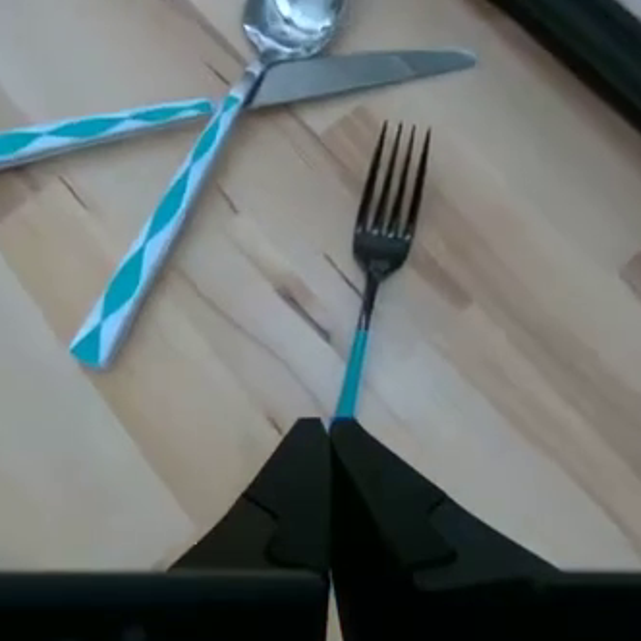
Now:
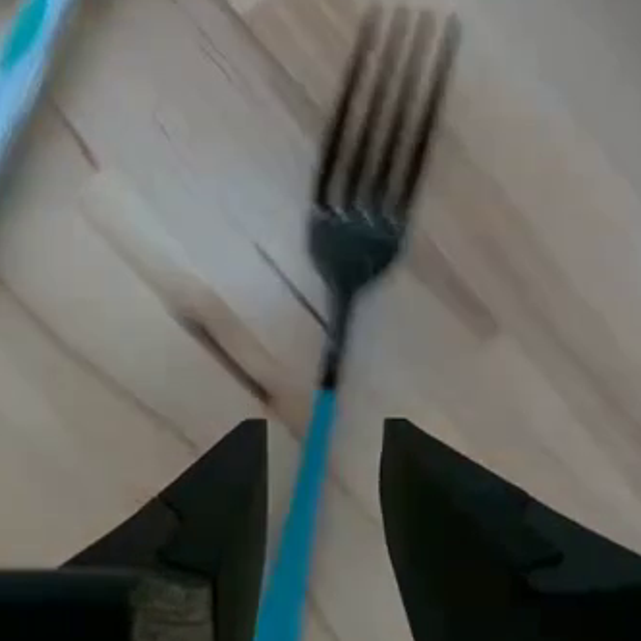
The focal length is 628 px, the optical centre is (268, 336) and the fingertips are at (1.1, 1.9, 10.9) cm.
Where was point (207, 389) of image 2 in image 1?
[294, 332]
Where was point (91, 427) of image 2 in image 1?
[228, 353]
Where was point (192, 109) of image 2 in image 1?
[289, 183]
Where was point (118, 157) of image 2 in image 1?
[248, 207]
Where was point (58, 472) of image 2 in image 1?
[209, 378]
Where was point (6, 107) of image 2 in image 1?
[194, 178]
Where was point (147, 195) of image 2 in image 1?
[263, 228]
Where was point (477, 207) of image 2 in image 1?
[452, 230]
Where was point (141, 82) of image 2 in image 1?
[263, 170]
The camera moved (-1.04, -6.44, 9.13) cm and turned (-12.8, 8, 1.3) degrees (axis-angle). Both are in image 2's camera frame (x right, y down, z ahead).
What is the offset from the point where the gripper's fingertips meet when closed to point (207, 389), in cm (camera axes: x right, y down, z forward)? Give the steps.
In image 1: (294, 332)
Lens distortion: small
With the camera's turn undone = (294, 332) rotated by (12.8, -8, -1.3) degrees = (204, 189)
Parallax in y = 189 - 389 = -200 px
Pixels from centre = 189 - 336 = -147 px
Depth = (focal length × move down - pixels from centre × move ahead) / parallax = (628 × (-6.44) - (-147) × 9.13) / (-200) = (-4044.32 - (-1342.11)) / (-200) = -2702.21 / (-200) = 13.5 cm
Right of the camera = (x - centre x) × depth / focal length = (207 - 268) × 13.5 / 628 = -1.3 cm
Down from the camera = (y - centre y) × depth / focal length = (389 - 336) × 13.5 / 628 = 1.1 cm
Offset = (right, down, depth) - fingertips = (-1.3, 1.1, 13.5) - (1.1, 1.9, 10.9) = (-2.4, -0.8, 2.6) cm
Between the fingers? no
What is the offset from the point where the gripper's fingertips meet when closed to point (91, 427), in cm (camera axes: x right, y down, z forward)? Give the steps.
In image 1: (228, 353)
Lens distortion: small
With the camera's turn undone = (228, 353) rotated by (12.8, -8, -1.3) degrees = (135, 212)
Parallax in y = 212 - 427 = -215 px
Pixels from centre = 212 - 336 = -124 px
Depth = (focal length × move down - pixels from centre × move ahead) / parallax = (628 × (-6.44) - (-124) × 9.13) / (-215) = (-4044.32 - (-1132.12)) / (-215) = -2912.2 / (-215) = 13.5 cm
Right of the camera = (x - centre x) × depth / focal length = (91 - 268) × 13.5 / 628 = -3.8 cm
Down from the camera = (y - centre y) × depth / focal length = (427 - 336) × 13.5 / 628 = 2.0 cm
Offset = (right, down, depth) - fingertips = (-3.8, 2.0, 13.5) - (1.1, 1.9, 10.9) = (-4.9, 0.1, 2.6) cm
Between the fingers? no
